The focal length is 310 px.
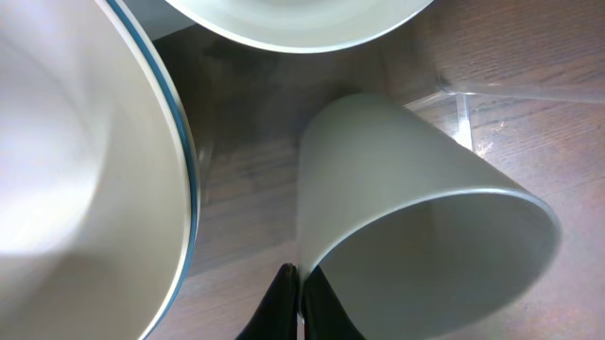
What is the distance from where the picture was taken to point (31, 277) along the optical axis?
0.148 m

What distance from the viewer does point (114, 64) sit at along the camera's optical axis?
104 mm

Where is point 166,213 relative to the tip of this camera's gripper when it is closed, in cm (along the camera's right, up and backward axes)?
(-5.2, 1.7, -2.4)

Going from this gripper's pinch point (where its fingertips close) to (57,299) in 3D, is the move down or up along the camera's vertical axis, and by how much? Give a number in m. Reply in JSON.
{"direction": "down", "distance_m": 0.029}

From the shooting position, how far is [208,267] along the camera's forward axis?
0.200 m

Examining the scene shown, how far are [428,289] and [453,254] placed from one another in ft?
0.062

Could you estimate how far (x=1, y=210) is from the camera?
0.451ft

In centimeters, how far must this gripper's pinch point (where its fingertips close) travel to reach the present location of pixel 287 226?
10.5

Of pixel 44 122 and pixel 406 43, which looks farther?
pixel 406 43

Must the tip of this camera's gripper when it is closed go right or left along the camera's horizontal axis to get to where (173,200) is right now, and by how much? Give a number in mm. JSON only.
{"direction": "left", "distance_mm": 47}

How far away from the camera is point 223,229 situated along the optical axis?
19.2cm

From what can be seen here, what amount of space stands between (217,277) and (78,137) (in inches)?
4.69

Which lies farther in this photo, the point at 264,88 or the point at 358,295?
the point at 264,88

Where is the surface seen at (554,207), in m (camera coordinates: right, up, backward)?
(0.197, -0.029, -0.238)

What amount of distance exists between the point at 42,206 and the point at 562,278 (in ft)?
1.276

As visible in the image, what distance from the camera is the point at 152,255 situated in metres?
0.128

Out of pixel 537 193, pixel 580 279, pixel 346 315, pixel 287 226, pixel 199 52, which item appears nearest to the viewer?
pixel 346 315

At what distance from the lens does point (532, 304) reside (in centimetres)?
28.2

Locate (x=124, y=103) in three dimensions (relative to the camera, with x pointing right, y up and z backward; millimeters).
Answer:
(-70, 26, -118)

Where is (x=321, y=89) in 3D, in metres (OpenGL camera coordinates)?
(0.010, 0.045, -0.169)

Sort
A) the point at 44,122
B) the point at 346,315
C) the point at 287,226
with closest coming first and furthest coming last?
the point at 346,315
the point at 44,122
the point at 287,226

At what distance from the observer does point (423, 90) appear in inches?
7.11

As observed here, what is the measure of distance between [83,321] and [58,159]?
0.075 meters

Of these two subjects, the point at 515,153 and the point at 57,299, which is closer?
the point at 57,299

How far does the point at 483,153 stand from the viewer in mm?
207

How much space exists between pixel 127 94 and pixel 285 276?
88mm

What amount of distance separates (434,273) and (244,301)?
138 mm
